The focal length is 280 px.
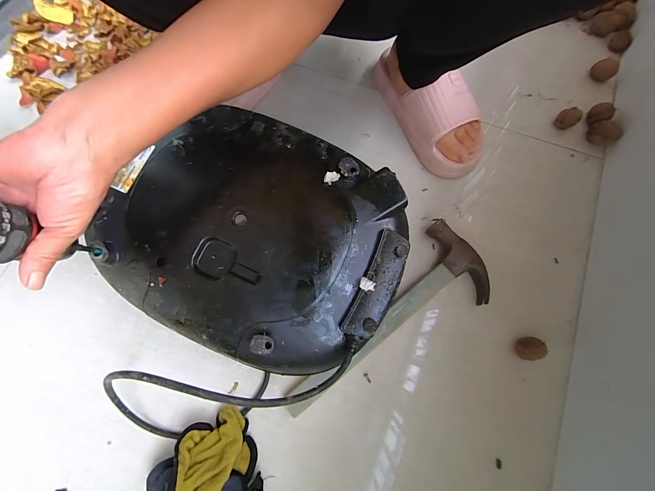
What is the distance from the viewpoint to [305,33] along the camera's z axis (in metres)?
0.241

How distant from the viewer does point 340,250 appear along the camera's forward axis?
1.032 ft

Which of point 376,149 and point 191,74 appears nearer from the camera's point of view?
point 191,74

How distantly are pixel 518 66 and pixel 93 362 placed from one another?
86.0 cm

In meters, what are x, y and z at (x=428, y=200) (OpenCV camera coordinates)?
(0.161, -0.073, 0.451)

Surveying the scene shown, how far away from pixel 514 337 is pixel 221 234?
0.398m

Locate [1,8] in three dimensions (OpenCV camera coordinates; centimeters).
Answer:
(-70.0, -50.8, 60.3)

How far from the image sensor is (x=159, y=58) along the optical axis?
0.208 metres

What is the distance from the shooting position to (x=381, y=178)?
33.1 centimetres

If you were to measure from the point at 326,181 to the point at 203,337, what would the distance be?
21.9cm

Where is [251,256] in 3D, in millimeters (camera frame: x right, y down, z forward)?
(-83, 12, 305)

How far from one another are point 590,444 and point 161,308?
47.2 centimetres

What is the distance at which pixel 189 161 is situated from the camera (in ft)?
1.054

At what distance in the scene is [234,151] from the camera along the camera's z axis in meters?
0.327

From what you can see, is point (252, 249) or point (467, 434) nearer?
point (252, 249)

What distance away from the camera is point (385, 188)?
32.8 centimetres

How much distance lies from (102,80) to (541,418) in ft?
1.802

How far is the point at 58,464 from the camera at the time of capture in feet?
1.154

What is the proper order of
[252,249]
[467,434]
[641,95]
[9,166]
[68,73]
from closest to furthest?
[9,166] < [252,249] < [467,434] < [641,95] < [68,73]

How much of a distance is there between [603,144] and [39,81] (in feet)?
3.276

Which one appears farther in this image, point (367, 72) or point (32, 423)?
point (367, 72)

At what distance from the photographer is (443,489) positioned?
13.65 inches

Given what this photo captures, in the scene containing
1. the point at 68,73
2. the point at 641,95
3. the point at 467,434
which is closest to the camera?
the point at 467,434
